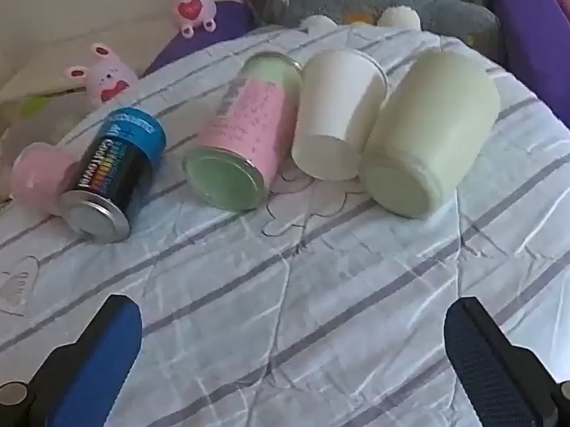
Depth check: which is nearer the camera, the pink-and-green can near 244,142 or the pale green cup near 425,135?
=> The pale green cup sits closer.
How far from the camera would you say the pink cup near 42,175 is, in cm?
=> The camera is 36.1 cm from the pink cup near 42,175.
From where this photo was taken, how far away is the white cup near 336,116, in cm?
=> 31.1 cm.
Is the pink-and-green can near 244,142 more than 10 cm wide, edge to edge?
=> No.
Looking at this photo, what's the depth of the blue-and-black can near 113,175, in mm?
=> Depth: 334 mm.
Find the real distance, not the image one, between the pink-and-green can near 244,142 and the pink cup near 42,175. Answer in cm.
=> Around 19.9 cm.
